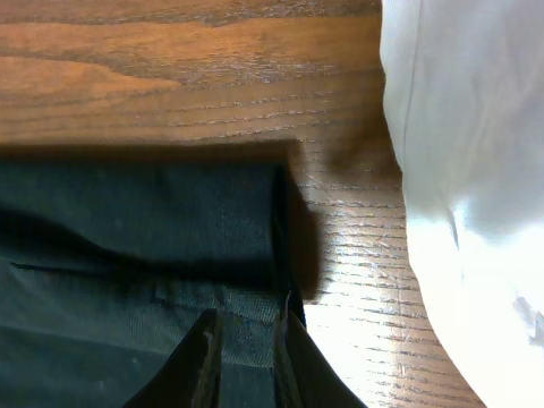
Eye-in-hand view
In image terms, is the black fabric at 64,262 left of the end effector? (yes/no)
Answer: yes
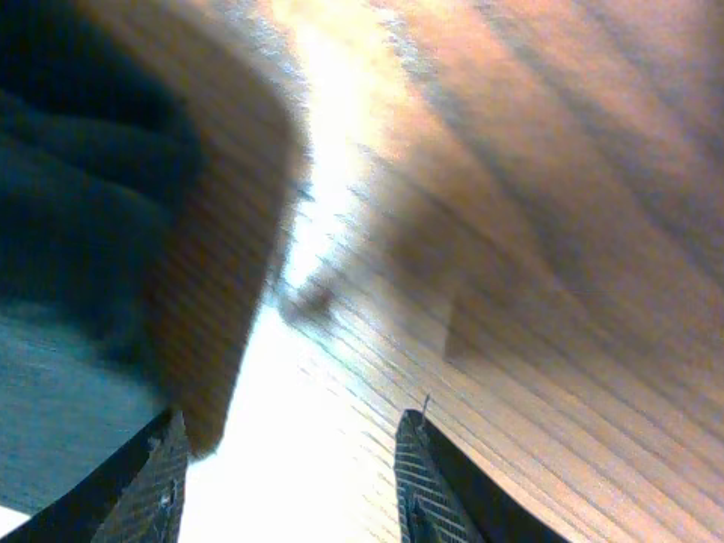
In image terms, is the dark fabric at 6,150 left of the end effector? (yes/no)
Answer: yes
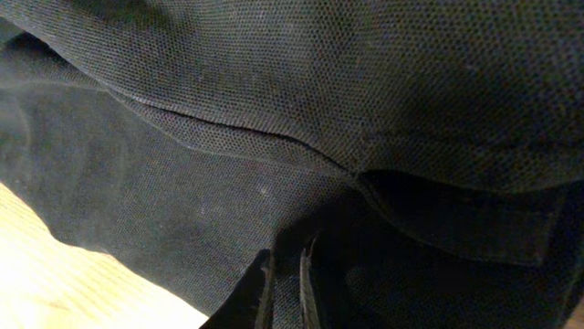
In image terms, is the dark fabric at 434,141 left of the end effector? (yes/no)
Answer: no
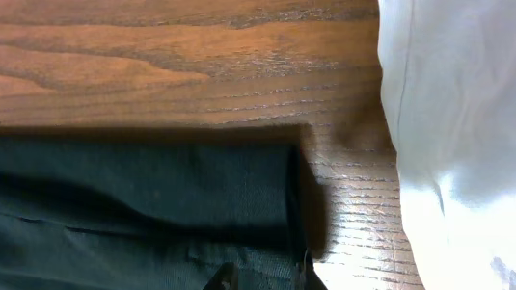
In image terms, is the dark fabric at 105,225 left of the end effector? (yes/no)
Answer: yes
